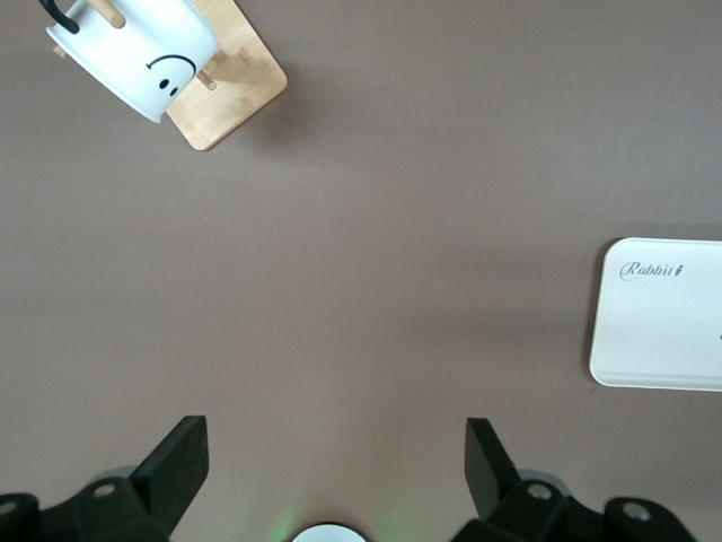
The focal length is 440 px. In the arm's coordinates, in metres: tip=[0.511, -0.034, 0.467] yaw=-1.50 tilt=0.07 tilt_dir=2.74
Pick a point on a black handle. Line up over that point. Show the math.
Black handle: at (69, 27)
Going straight down, the gripper lands at: (368, 268)
Gap right in the image ≈ -0.196 m
Gap up in the image ≈ 0.215 m
Image right, in the arm's axes = (cos(yaw), sin(yaw)) = (cos(-1.50), sin(-1.50)) = (0.071, -0.997)
Image up, in the arm's axes = (-sin(yaw), cos(yaw)) = (0.997, 0.071)
Move = gap right × image right + gap up × image up = -0.196 × (0.071, -0.997) + 0.215 × (0.997, 0.071) = (0.200, 0.211) m
Goal = tip + move = (0.511, -0.034) + (0.200, 0.211) = (0.711, 0.177) m
Distance to move = √(0.200² + 0.211²) = 0.291 m
Lined up already (within 0.02 m)? 0.291 ≥ 0.02, so no
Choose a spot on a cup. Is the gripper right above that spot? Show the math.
Cup: at (149, 59)
Going straight down, the gripper lands at: (368, 268)
Gap right in the image ≈ -0.151 m
Gap up in the image ≈ 0.199 m
Image right, in the arm's axes = (cos(yaw), sin(yaw)) = (cos(-1.50), sin(-1.50)) = (0.071, -0.997)
Image up, in the arm's axes = (-sin(yaw), cos(yaw)) = (0.997, 0.071)
Move = gap right × image right + gap up × image up = -0.151 × (0.071, -0.997) + 0.199 × (0.997, 0.071) = (0.188, 0.165) m
Goal = tip + move = (0.511, -0.034) + (0.188, 0.165) = (0.699, 0.131) m
Distance to move = √(0.188² + 0.165²) = 0.250 m
Lined up (within 0.02 m)? 0.250 ≥ 0.02, so no
